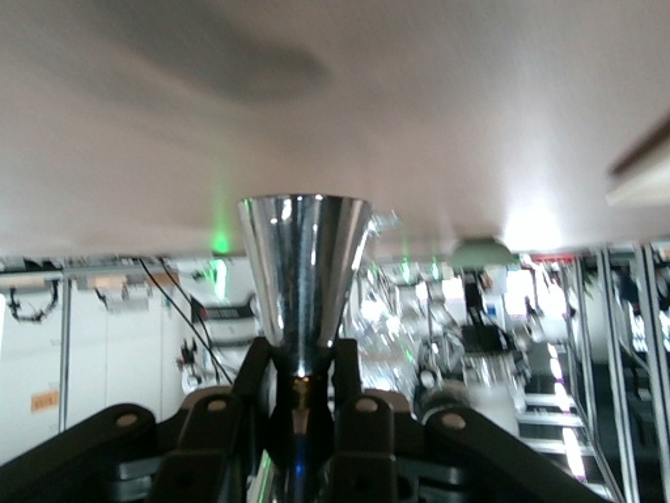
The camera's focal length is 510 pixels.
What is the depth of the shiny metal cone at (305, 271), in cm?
13.6
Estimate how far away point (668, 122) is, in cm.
20.4
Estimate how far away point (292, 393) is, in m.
0.135
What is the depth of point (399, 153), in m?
0.238
